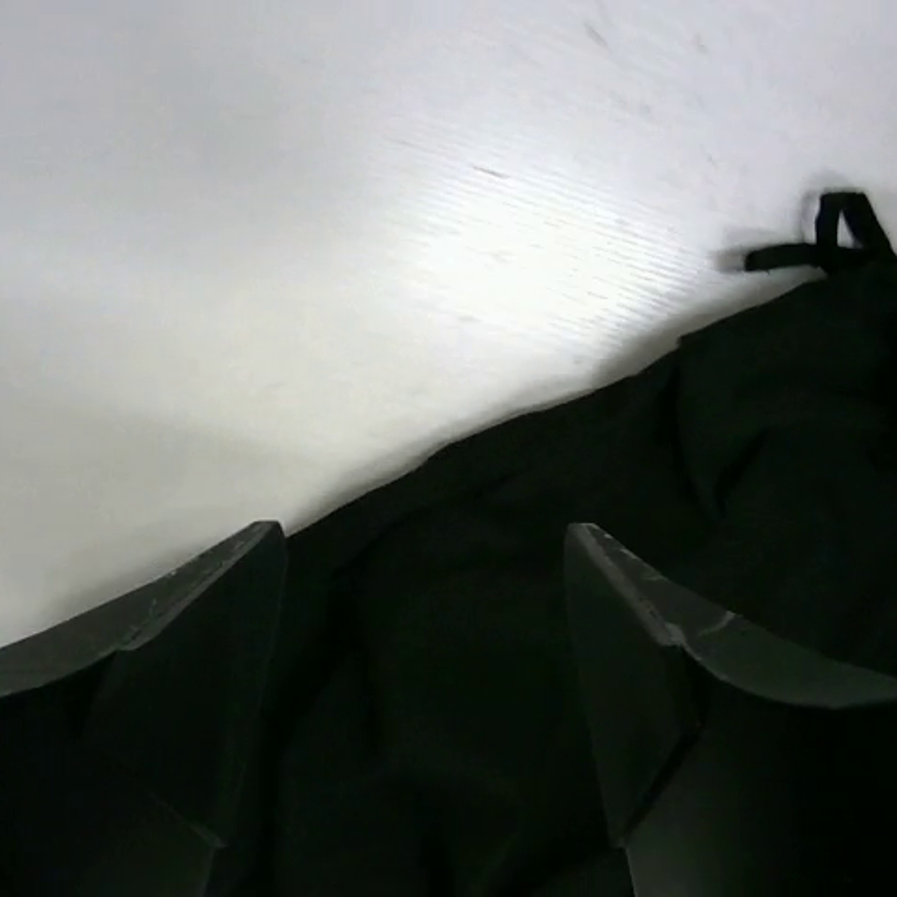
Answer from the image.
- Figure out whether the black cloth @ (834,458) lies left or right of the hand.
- Going by the photo, right.
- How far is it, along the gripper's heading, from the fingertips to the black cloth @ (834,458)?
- Approx. 11.6cm.
